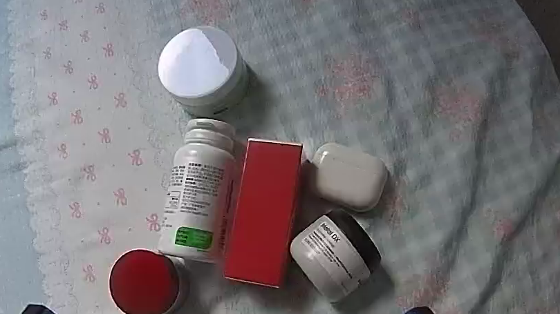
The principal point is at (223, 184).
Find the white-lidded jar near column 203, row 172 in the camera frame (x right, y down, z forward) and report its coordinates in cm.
-1.5, -1.6, 31.0
